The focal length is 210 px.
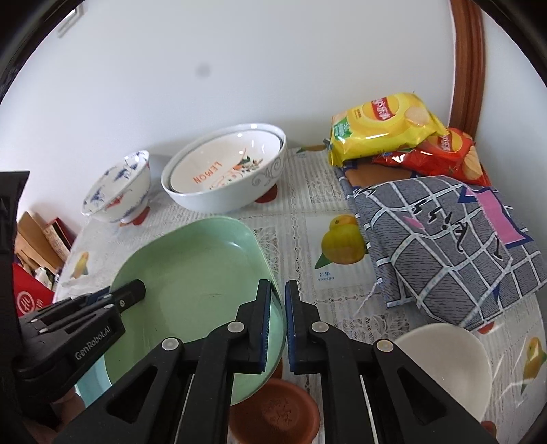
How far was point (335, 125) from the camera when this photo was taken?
28.8 cm

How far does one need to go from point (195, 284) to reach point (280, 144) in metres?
0.22

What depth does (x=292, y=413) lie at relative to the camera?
0.404 feet

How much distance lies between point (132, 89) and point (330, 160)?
0.41 meters

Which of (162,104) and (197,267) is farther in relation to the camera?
(162,104)

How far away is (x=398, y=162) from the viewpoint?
276 mm

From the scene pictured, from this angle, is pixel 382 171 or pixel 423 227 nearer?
pixel 423 227

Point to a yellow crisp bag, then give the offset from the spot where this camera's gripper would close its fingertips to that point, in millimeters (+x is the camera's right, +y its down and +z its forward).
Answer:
(379, 126), offset (141, -186, 115)

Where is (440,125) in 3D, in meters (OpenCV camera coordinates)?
(0.220, -0.147, 0.194)

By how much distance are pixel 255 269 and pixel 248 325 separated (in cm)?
7.8

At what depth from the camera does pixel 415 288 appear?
0.14 meters

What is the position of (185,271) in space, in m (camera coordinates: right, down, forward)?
(-0.080, 0.033, 0.169)

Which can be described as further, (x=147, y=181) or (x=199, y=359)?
(x=147, y=181)

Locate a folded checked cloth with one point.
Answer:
(451,246)

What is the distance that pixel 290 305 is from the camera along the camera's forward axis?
0.09 m

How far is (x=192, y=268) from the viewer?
16.9 cm

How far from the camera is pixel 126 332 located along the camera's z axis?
0.13 metres

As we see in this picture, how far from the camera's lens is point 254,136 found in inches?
13.22

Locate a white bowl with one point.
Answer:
[444,361]

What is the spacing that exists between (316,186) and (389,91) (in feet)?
0.90

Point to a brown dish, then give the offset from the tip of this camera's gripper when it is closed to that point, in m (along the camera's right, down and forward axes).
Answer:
(276,410), offset (-0.002, 0.109, -0.001)
